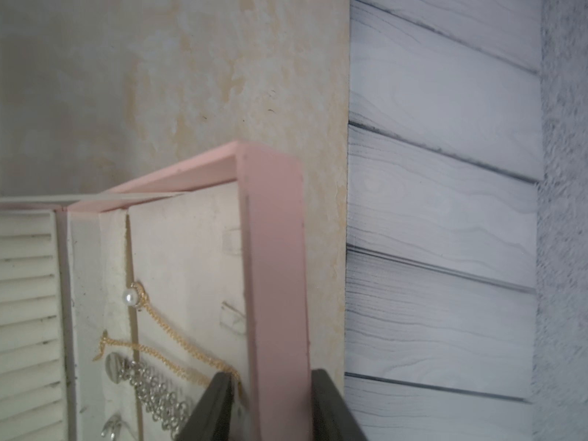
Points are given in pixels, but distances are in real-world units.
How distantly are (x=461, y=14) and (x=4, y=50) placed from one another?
20.75 inches

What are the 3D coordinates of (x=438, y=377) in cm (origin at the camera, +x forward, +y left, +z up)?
(35.0, -19.6, -20.2)

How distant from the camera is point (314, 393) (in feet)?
0.264

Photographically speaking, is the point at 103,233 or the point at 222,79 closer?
the point at 103,233

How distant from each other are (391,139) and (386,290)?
0.214 metres

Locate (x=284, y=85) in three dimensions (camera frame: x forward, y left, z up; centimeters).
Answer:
(32.6, 1.4, 16.0)

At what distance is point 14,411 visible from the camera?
0.419 feet

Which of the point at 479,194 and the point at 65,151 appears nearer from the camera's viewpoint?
the point at 65,151

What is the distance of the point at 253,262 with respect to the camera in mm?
65

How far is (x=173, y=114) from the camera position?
10.07 inches

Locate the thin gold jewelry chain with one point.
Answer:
[168, 329]

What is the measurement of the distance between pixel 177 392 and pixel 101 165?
0.213 meters

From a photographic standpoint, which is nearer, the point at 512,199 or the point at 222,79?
the point at 222,79

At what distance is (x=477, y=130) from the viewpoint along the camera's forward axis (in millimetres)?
382

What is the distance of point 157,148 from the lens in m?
0.246

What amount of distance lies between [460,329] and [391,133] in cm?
27.6

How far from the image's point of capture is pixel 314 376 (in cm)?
8.6

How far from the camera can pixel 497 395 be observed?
337 millimetres
